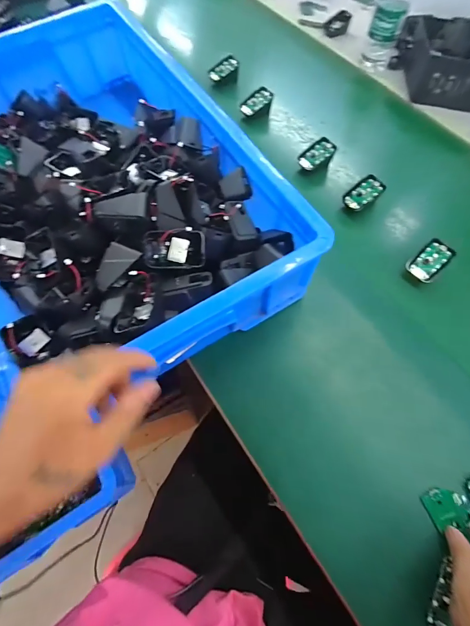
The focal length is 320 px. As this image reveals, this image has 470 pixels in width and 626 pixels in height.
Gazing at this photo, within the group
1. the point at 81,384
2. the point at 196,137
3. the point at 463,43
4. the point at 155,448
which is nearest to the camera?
the point at 81,384

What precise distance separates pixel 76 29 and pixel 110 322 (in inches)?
24.14

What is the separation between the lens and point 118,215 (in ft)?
1.291

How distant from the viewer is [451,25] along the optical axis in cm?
64.4

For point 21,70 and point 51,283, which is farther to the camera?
point 21,70

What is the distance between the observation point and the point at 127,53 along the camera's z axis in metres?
0.625

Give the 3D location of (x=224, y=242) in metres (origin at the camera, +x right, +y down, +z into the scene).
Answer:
(-0.013, -0.091, 0.406)

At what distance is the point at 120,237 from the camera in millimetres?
412

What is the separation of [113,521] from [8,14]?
1.399 m

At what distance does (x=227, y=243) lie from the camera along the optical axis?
16.08 inches

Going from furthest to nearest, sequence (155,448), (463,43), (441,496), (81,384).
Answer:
(155,448), (463,43), (441,496), (81,384)

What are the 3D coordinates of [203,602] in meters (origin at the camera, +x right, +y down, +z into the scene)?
(-0.038, 0.354, 0.410)

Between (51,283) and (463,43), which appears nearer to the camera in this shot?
(51,283)

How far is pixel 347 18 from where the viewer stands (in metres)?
0.788

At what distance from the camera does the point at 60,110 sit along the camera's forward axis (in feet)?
1.910

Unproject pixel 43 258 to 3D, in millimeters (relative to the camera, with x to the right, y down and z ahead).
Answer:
(-241, -70, 405)

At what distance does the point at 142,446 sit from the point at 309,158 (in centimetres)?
94.3

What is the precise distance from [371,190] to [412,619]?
0.571 meters

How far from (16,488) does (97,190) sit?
0.369 m

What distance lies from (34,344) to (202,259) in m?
0.218

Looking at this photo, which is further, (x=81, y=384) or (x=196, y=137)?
(x=196, y=137)

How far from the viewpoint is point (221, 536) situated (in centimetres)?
50.3

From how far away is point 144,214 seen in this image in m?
0.397
